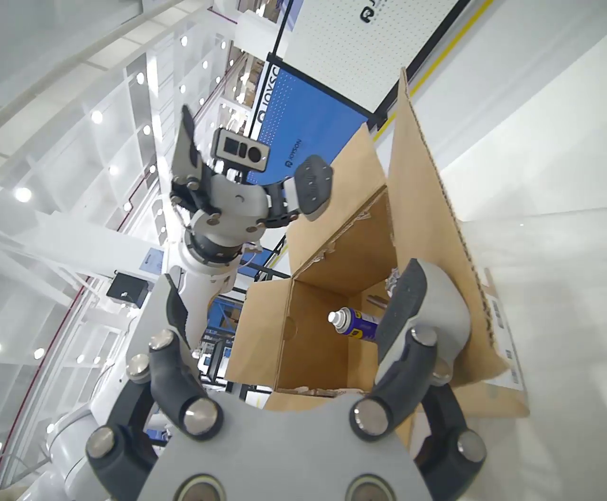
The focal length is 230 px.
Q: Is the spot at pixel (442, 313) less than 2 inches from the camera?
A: No.
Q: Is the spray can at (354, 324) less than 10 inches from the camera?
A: No.
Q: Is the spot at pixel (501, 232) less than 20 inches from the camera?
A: Yes.
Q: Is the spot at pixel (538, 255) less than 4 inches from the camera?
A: No.
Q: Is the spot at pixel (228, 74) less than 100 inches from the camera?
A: No.
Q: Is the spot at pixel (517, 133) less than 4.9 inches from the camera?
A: No.
